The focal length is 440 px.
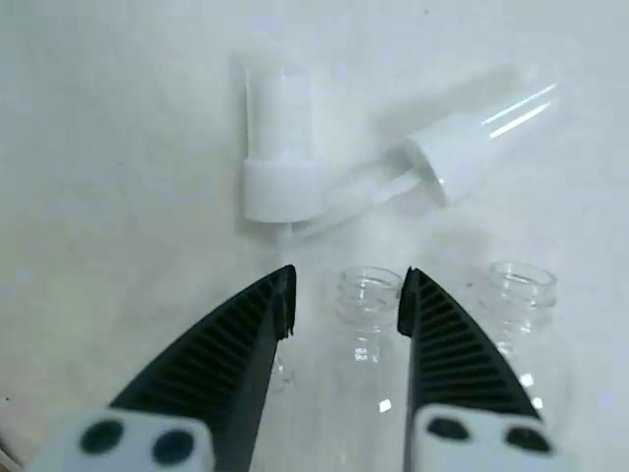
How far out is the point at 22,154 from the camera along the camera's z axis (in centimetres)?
14.1

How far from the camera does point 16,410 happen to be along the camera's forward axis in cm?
16.6

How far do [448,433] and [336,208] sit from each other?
85 mm

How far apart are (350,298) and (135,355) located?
81mm

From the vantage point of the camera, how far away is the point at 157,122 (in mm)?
139

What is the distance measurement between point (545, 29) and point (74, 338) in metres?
0.185

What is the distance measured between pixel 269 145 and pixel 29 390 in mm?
129

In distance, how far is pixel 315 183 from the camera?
0.141m

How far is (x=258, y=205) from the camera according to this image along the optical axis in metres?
0.141

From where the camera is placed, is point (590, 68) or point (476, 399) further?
point (590, 68)

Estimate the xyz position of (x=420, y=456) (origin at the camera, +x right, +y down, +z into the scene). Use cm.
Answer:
(1.5, 3.5, 7.0)

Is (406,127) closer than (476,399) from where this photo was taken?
No

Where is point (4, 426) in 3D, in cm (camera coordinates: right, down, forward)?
(-12.2, 7.3, 16.8)

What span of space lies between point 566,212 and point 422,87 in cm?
6.3

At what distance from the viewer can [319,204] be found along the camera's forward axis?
0.473 ft

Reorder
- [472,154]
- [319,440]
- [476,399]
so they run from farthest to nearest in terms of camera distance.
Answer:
[319,440] > [472,154] > [476,399]

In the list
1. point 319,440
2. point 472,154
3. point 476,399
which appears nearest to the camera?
point 476,399

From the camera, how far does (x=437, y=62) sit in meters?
0.134

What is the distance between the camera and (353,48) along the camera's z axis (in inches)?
5.22

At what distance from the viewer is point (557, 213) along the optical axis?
0.146m

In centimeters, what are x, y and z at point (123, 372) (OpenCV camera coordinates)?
(-7.3, 5.0, 16.3)

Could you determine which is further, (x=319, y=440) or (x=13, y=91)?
(x=319, y=440)
